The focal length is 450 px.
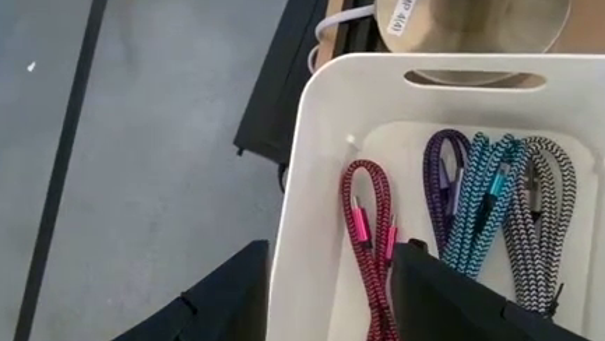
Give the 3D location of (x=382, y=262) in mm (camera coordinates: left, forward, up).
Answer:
(-43, 245, -50)

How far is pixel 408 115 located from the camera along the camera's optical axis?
0.250 metres

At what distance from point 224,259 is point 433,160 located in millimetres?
1090

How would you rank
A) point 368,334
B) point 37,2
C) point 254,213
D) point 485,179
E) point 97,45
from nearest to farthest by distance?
1. point 485,179
2. point 368,334
3. point 254,213
4. point 97,45
5. point 37,2

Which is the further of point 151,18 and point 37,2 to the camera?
point 37,2

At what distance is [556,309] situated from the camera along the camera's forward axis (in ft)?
0.713

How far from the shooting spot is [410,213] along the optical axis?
250mm

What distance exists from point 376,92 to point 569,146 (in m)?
0.101

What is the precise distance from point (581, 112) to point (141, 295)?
4.411ft

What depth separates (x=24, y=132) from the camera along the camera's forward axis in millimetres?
1641

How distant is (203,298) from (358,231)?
0.584ft

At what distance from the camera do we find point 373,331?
0.242 m

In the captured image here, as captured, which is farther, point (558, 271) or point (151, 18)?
point (151, 18)

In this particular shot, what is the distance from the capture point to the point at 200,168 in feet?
4.387

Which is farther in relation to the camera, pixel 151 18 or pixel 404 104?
pixel 151 18

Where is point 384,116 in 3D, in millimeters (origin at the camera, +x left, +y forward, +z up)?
(-45, 253, 30)

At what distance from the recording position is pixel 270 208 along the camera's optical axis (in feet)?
4.063

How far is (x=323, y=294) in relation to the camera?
0.789ft

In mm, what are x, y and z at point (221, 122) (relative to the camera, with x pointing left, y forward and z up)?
(242, 1341, 142)

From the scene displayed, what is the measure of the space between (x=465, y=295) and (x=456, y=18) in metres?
0.191

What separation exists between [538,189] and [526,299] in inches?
2.13

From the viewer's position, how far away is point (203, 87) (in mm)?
1386

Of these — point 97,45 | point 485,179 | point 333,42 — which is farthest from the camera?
point 97,45
